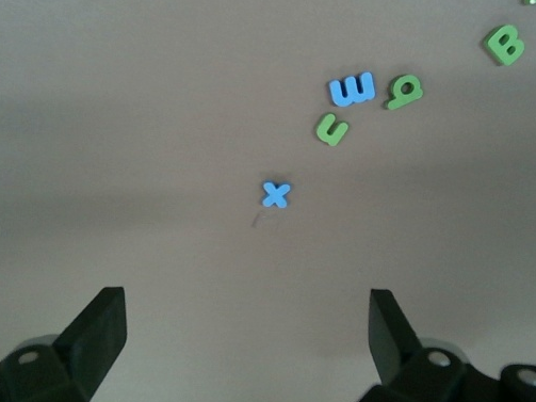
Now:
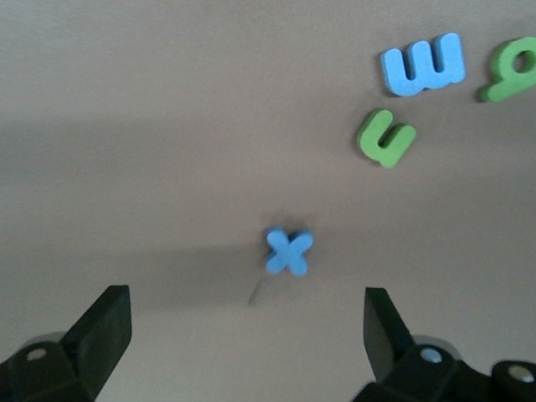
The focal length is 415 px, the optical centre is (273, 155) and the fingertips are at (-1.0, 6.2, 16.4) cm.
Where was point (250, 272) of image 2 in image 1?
[252, 207]
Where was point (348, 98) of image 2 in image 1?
[310, 106]
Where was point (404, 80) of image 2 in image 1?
[341, 97]
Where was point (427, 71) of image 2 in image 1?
[354, 93]
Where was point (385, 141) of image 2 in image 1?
[331, 131]
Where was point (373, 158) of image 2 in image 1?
[324, 140]
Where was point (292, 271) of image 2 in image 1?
[278, 206]
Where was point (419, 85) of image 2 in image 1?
[349, 100]
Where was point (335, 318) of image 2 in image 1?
[304, 234]
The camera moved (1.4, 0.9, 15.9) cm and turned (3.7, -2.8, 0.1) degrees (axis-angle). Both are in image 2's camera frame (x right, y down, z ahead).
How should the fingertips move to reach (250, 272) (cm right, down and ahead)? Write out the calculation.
Match in image 1: (252, 207)
Lens distortion: small
Corrected for the turn = (252, 207) rotated by (-3.7, 2.8, -0.1) degrees = (272, 234)
Parallax in y = 234 − 272 = -38 px
Pixels from centre = 234 − 155 = 79 px
Depth = (focal length × move down − pixels from centre × move ahead) ÷ parallax = (415 × 0.9 − 79 × 15.9) ÷ (-38) = (373.5 − 1256.1) ÷ (-38) = -882.6 ÷ (-38) = 23.2 cm
Right of the camera = (x − centre x) × depth ÷ focal length = (250 − 273) × 23.2 ÷ 415 = -1.3 cm
Down from the camera = (y − centre y) × depth ÷ focal length = (272 − 155) × 23.2 ÷ 415 = 6.5 cm
From the fingertips = (right, down, depth) − fingertips = (-1.3, 6.5, 23.2) − (-1.0, 6.2, 16.4) = (-0.3, 0.3, 6.8) cm
Would closing now pinch that exact spot? no
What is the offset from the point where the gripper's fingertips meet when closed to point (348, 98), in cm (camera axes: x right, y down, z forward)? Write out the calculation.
Match in image 1: (310, 106)
Lens distortion: small
Corrected for the turn = (310, 106) rotated by (-3.7, 2.8, -0.1) degrees = (330, 133)
Parallax in y = 133 − 98 = 35 px
Pixels from centre = 133 − 155 = -22 px
Depth = (focal length × move down − pixels from centre × move ahead) ÷ parallax = (415 × 0.9 − (-22) × 15.9) ÷ 35 = (373.5 − (-349.8)) ÷ 35 = 723.3 ÷ 35 = 20.7 cm
Right of the camera = (x − centre x) × depth ÷ focal length = (348 − 273) × 20.7 ÷ 415 = 3.7 cm
Down from the camera = (y − centre y) × depth ÷ focal length = (98 − 155) × 20.7 ÷ 415 = -2.8 cm
From the fingertips = (right, down, depth) − fingertips = (3.7, -2.8, 20.7) − (-1.0, 6.2, 16.4) = (4.7, -9.0, 4.3) cm
Would closing now pinch that exact spot? no
